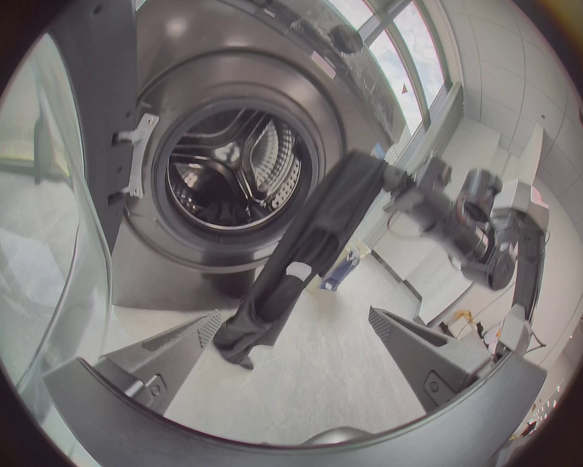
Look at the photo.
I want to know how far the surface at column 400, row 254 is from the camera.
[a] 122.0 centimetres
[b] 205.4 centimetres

b

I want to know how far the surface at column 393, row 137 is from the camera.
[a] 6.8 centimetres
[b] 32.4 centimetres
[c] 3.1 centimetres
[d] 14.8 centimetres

b

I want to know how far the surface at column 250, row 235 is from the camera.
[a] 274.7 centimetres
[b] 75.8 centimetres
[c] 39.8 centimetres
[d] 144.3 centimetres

c

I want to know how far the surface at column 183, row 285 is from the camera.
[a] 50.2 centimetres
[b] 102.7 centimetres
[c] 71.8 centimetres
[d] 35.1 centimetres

d

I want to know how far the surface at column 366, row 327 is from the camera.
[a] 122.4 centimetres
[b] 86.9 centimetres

b

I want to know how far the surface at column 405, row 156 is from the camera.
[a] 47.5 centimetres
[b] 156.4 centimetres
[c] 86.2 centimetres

b

